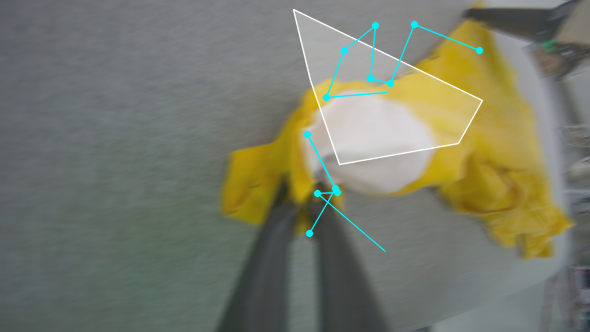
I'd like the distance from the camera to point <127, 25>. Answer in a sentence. Point <127, 25> is at a depth of 3.6 inches.
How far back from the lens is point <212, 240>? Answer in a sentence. Point <212, 240> lies at roughly 4.2 inches from the camera.
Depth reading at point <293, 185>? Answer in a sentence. Looking through the camera, point <293, 185> is about 3.3 inches away.
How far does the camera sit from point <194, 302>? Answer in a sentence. The camera is separated from point <194, 302> by 4.1 inches.
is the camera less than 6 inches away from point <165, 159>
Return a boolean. True
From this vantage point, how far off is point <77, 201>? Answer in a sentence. The depth of point <77, 201> is 3.3 inches.
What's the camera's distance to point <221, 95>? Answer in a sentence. From the lens, point <221, 95> is about 4.3 inches away.
